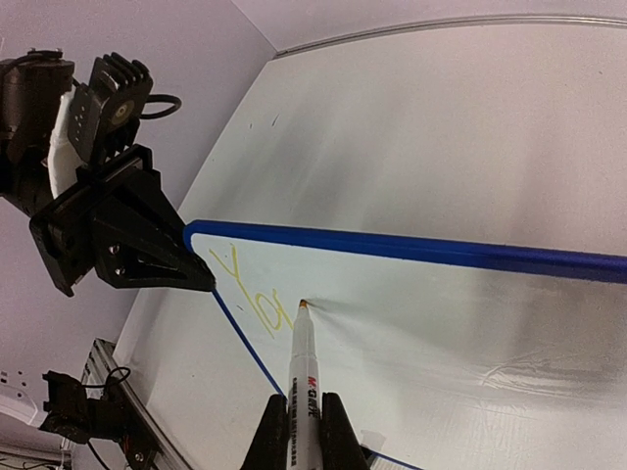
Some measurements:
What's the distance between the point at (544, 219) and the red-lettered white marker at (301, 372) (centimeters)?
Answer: Close to 26.1cm.
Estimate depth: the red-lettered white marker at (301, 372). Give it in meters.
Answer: The depth is 0.104m.
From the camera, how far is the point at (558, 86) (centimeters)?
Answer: Maybe 27.7cm.
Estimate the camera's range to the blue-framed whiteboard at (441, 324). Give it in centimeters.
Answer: 10.4cm, roughly.
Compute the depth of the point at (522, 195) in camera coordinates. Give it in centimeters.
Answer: Roughly 26.6cm from the viewpoint.
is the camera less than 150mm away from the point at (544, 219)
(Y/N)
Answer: N.
